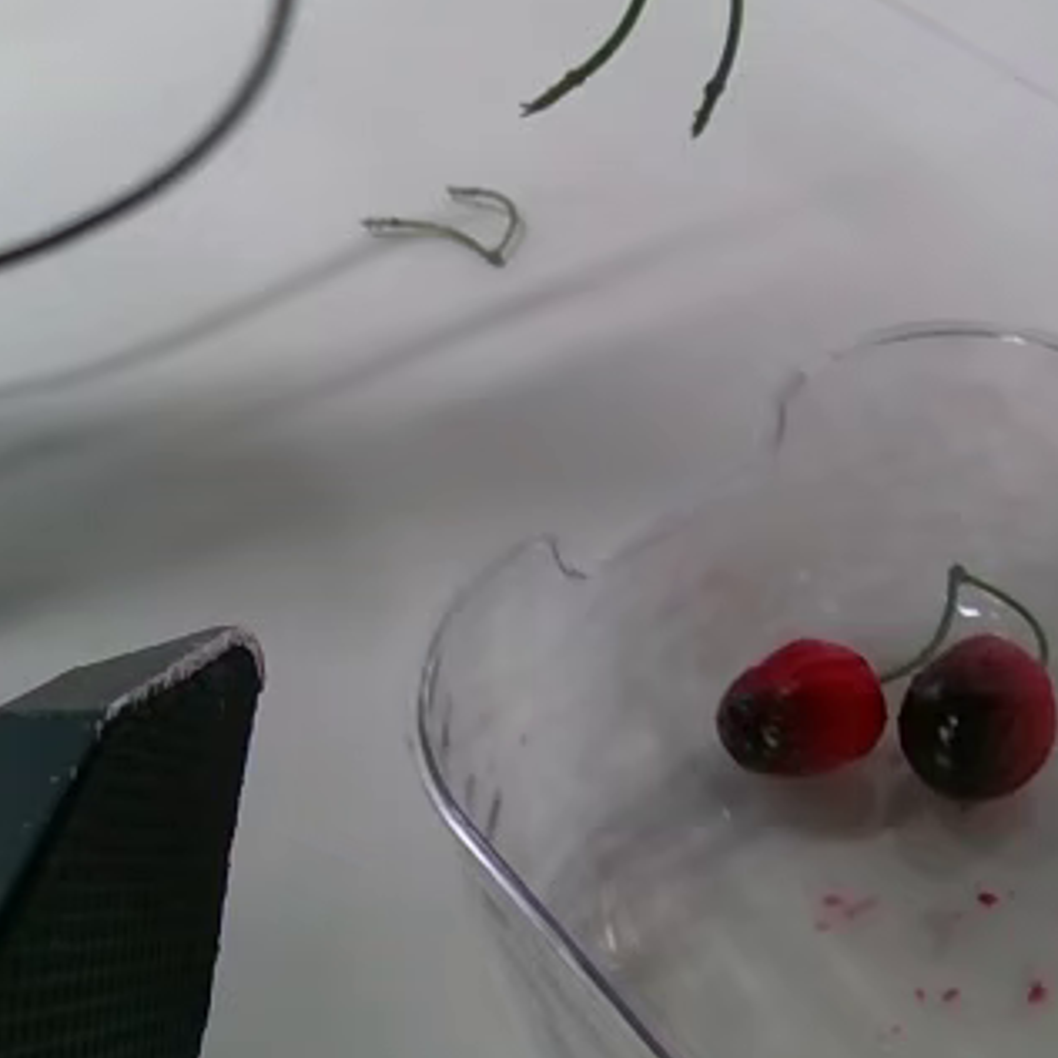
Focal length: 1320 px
the red cherry at x=805, y=711 / the green stem at x=962, y=577 distance (centimeters): 5.8
width of the red cherry at x=805, y=711 in scene (centimeters): 3.3
the green stem at x=962, y=577 z-depth (centimeters): 29.3
